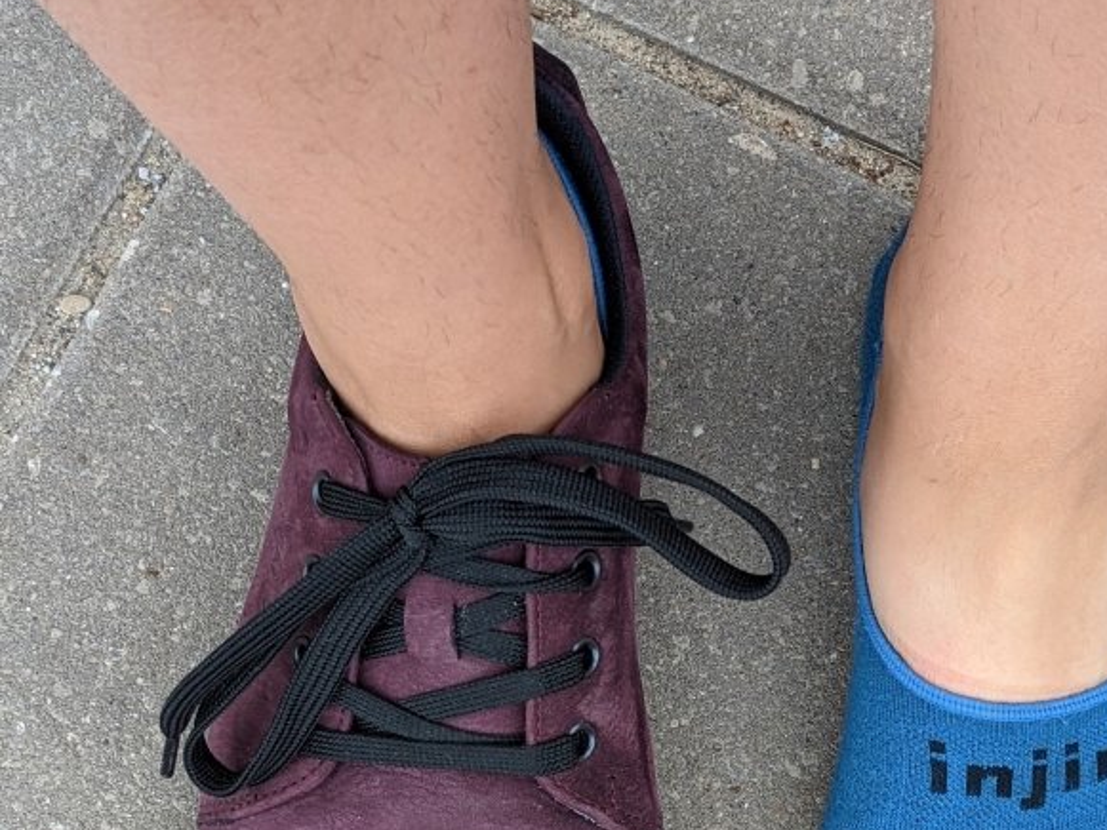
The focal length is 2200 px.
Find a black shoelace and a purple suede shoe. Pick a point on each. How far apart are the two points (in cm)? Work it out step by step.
Black shoelace: pixel (446, 551), depth ≈ 43.1 cm
Purple suede shoe: pixel (458, 794), depth ≈ 44.8 cm
Offset across the image ≈ 4.9 cm
Depth offset = 44.8 - 43.1 = 1.7 cm
Distance = sqrt(offset across the image^2 + depth offset^2) = sqrt(4.9^2 + 1.7^2) = 5.2 cm
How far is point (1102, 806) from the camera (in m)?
0.47
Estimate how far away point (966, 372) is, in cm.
40.5
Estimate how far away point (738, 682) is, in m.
0.51
